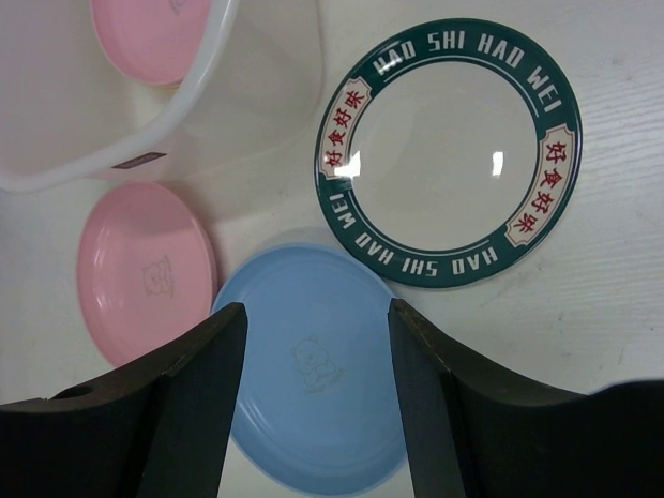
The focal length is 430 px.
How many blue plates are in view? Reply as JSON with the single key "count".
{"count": 1}
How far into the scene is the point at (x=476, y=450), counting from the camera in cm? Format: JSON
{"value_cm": 6.1}
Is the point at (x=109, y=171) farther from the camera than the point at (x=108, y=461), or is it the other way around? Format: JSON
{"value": "point at (x=109, y=171)"}
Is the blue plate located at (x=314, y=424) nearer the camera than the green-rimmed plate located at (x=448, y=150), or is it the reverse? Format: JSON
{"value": "green-rimmed plate"}
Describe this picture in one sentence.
A dark two-fingered gripper is held above a pale tabletop with colored plates on it and a translucent white container at the upper left.
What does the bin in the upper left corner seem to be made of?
Translucent plastic
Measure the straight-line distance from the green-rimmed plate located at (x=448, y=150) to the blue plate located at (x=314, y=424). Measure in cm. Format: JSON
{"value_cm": 24.3}
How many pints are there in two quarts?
Four pints
